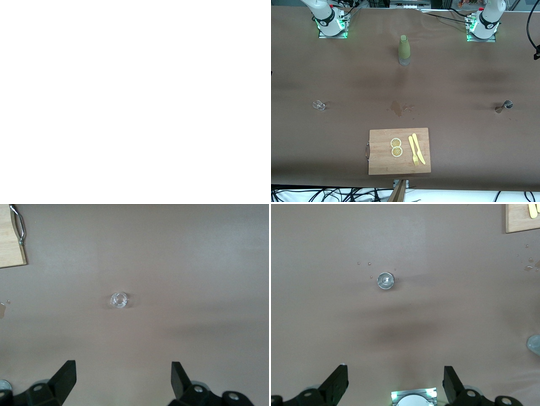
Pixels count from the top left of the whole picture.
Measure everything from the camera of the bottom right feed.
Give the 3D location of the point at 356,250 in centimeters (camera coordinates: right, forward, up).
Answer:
(-17.4, 55.8, 19.4)

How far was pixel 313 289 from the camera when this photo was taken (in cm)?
58.3

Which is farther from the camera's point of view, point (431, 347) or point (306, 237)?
point (431, 347)

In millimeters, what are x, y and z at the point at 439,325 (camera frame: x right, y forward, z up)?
(126, 634, -70)

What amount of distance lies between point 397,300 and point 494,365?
1.632ft

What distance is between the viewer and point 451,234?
0.558 meters

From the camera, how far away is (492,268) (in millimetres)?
591

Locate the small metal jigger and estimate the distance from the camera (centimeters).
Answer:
(384, 281), 47.4 centimeters

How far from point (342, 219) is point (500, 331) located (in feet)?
2.354

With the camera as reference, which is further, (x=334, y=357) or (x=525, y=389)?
(x=525, y=389)

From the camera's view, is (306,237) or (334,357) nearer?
(306,237)

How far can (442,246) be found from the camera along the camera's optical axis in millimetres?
566

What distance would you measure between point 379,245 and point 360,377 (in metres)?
0.528

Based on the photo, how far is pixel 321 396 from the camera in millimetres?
102

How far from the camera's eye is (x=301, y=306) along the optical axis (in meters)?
0.595

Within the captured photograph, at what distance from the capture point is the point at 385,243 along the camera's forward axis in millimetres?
556

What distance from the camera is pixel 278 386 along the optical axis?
666 mm

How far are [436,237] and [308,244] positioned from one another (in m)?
0.435
